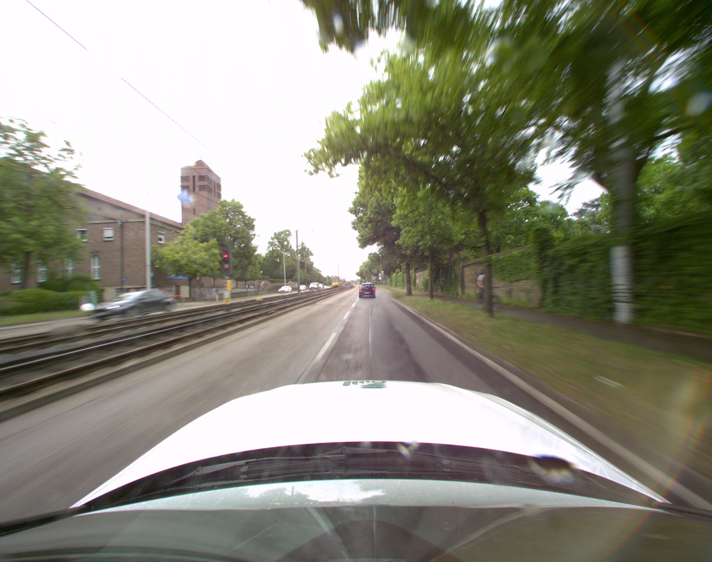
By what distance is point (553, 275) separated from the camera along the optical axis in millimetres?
9664

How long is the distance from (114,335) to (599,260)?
14521 millimetres

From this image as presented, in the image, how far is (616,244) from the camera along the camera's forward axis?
7072 mm

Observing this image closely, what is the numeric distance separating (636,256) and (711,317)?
1.90 m

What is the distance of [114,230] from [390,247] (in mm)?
32329

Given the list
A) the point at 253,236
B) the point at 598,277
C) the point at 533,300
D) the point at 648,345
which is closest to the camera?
the point at 648,345

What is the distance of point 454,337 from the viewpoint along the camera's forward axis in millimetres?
6844

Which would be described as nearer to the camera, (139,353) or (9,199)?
(139,353)

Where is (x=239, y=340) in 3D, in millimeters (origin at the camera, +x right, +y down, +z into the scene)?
(-3200, 1590, 7025)

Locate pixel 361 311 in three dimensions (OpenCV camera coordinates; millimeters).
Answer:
(33, 1583, 13522)

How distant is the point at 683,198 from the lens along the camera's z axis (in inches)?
806

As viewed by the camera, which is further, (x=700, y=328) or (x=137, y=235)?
(x=137, y=235)

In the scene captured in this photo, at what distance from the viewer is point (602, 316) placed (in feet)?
24.6

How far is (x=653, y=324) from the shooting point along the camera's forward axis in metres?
6.36

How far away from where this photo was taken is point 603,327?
6702 mm

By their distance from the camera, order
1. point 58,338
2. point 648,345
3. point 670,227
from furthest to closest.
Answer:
1. point 58,338
2. point 670,227
3. point 648,345

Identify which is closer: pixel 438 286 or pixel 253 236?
pixel 438 286

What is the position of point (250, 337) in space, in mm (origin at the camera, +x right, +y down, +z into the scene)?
(-3074, 1597, 7418)

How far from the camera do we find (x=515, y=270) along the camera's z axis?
12.5 metres

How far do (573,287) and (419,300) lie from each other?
8.25 metres

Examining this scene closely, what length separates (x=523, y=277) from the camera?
39.2ft

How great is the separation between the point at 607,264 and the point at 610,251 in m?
0.38

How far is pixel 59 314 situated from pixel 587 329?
2611 cm
